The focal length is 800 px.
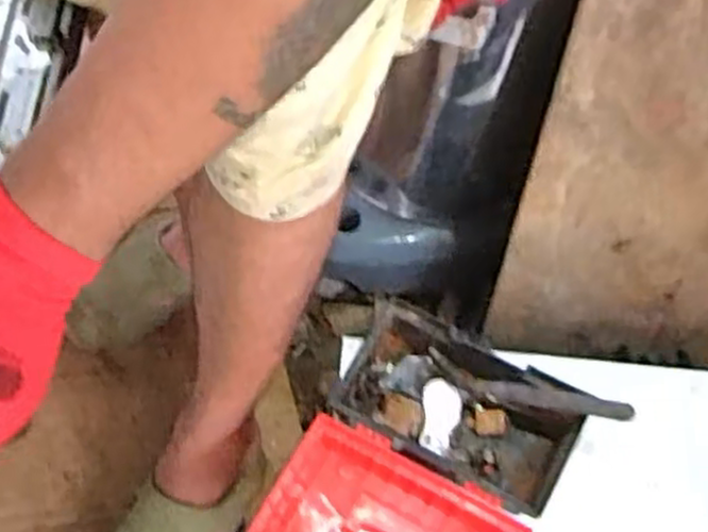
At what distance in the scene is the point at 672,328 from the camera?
86.7 centimetres

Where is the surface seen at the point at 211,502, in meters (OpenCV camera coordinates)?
(-0.140, 0.229, 0.731)

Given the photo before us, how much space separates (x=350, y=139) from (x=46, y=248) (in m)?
0.243

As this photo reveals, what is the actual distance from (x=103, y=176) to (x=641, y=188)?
22.04 inches

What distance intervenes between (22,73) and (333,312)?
449 millimetres

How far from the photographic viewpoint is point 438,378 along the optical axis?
739mm

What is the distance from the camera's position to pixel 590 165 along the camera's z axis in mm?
754

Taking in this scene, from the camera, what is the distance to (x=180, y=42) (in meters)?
0.317

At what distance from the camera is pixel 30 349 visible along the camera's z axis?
0.358 m

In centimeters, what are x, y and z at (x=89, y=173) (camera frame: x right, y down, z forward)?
(-11.4, -3.8, 33.5)

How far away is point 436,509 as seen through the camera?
0.674 metres

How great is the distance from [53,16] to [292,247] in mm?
290

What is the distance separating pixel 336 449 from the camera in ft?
2.285

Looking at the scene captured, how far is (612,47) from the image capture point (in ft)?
2.294

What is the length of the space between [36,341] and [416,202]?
633mm

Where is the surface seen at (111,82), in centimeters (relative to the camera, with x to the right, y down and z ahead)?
(-10.1, -7.3, 32.8)

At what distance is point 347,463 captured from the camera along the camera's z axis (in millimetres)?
692
